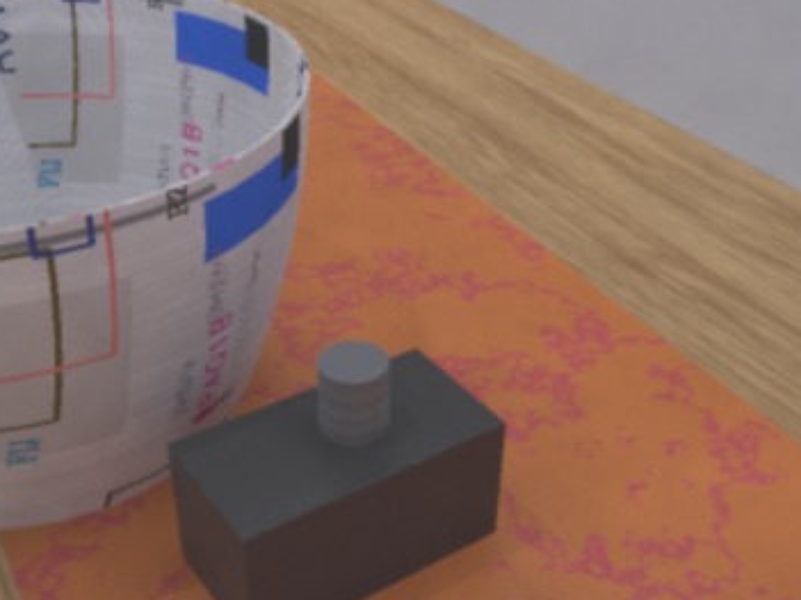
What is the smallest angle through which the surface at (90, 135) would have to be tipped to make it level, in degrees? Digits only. 77
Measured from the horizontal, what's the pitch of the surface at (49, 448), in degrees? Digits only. 74
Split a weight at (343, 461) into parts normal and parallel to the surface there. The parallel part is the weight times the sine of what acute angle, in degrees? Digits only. 0
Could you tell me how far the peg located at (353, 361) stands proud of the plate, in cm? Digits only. 2
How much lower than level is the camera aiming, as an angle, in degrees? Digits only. 33
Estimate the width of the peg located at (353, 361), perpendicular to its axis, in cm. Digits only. 2
